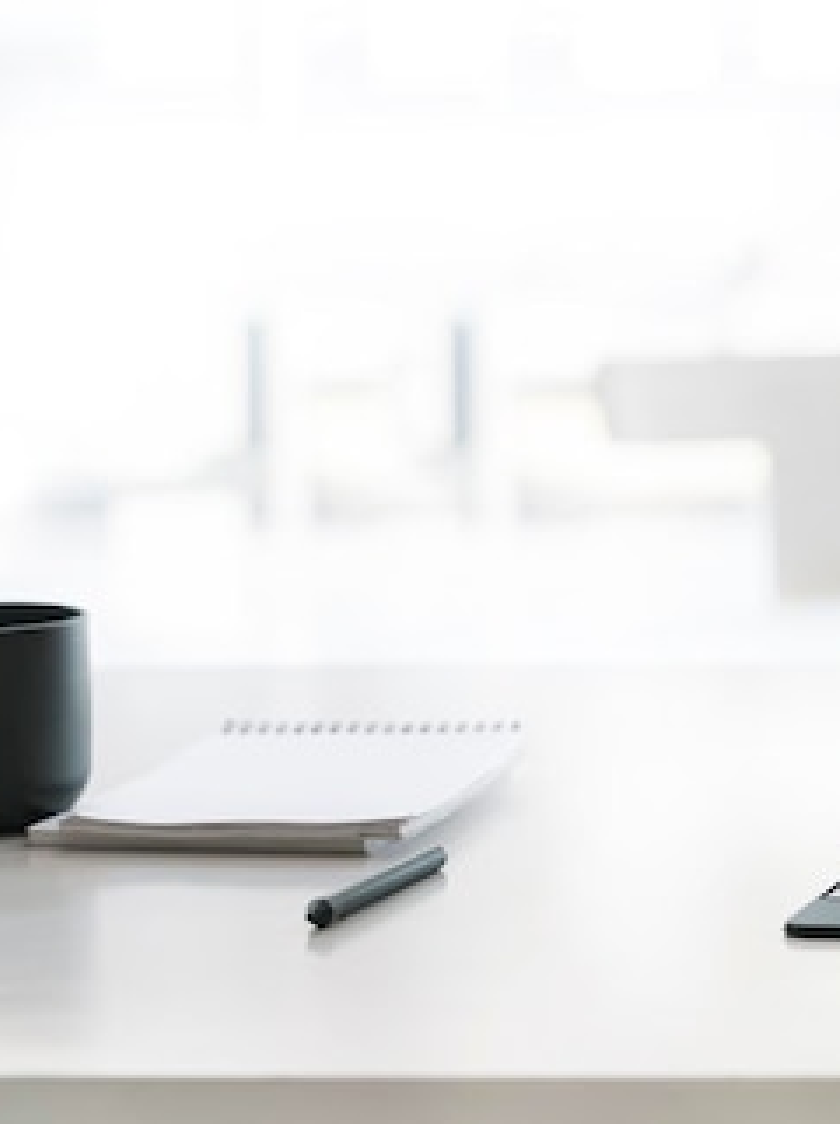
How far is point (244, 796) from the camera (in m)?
2.24
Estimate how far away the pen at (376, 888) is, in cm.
203.6
